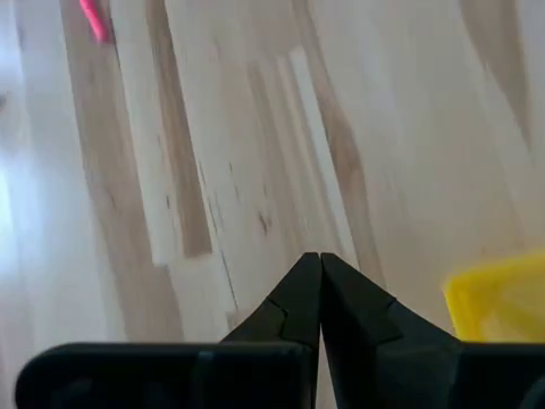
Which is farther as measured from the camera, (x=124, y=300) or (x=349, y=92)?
(x=124, y=300)

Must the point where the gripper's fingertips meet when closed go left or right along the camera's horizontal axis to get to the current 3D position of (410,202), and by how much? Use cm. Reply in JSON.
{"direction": "right", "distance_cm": 6.4}

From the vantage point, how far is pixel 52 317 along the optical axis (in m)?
0.270

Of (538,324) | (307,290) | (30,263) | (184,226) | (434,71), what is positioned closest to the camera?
(307,290)

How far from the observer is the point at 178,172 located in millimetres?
253

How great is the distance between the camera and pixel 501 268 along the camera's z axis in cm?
19.2

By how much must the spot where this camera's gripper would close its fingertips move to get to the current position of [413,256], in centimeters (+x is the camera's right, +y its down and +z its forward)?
(6.5, 1.0, 9.7)

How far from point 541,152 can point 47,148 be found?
33.2 cm

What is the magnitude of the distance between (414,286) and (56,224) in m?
0.253

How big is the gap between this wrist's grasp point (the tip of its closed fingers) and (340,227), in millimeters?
113

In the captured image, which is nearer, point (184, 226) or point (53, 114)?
point (184, 226)

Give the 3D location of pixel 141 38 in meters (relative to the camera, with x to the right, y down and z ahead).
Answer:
(-0.095, -0.121, 0.272)

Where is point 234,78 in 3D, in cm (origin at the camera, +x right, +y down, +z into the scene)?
(-2.5, -8.4, 24.8)

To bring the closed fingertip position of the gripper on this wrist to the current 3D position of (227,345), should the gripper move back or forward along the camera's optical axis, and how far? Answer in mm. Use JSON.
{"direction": "back", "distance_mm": 72}

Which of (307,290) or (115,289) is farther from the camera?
(115,289)

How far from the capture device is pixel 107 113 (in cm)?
27.4

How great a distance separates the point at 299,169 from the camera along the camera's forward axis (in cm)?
22.9

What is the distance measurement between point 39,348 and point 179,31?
0.249 metres

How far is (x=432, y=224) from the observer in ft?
0.670

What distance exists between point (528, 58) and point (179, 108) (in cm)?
21.6

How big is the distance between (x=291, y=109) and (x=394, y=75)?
0.066 metres

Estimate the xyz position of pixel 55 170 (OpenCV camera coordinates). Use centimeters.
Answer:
(-16.3, -2.5, 28.2)

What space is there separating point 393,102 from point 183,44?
0.151 metres

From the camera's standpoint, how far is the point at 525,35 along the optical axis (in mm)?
199

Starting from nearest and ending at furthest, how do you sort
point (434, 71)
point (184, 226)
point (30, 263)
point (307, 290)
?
1. point (307, 290)
2. point (434, 71)
3. point (184, 226)
4. point (30, 263)

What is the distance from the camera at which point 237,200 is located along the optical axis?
0.239 m

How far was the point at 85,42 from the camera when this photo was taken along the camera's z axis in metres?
0.286
